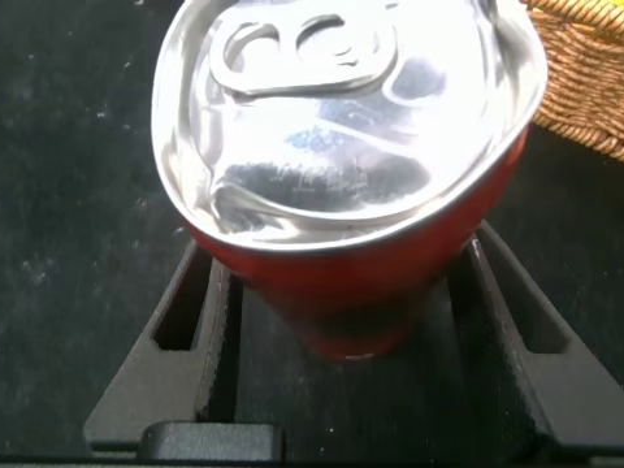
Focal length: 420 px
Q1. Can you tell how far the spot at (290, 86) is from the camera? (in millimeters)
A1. 84 millimeters

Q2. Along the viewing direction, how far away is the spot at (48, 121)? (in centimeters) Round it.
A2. 25 centimeters

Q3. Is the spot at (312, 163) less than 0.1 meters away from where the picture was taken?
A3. yes

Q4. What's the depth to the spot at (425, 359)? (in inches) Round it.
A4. 7 inches

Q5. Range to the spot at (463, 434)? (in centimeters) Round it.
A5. 17 centimeters

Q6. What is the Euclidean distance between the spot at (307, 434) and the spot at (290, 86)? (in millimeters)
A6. 143 millimeters

